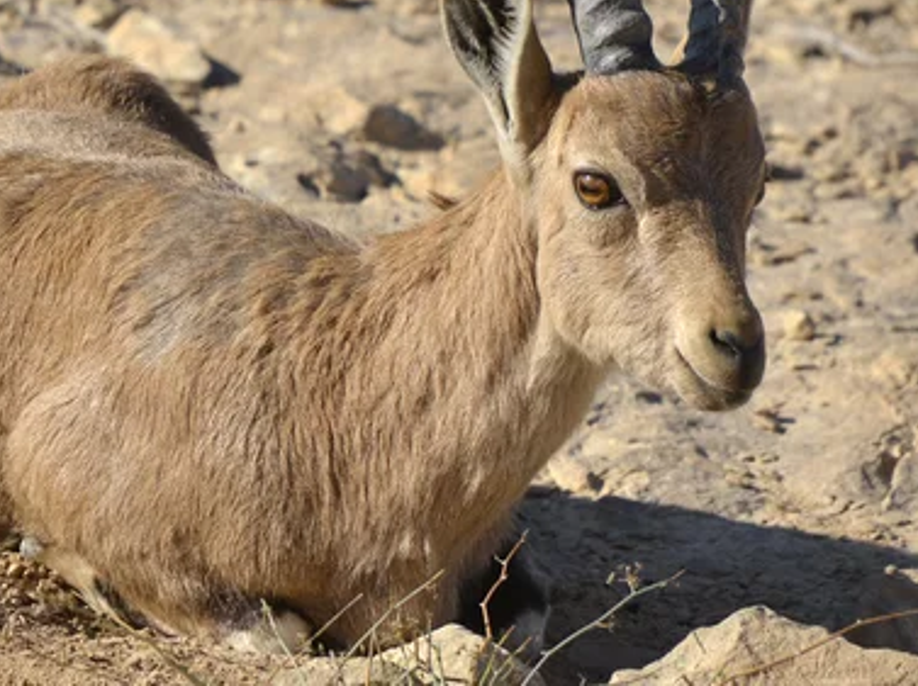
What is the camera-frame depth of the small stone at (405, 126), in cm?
1906.2
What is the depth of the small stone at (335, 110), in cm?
1918.7
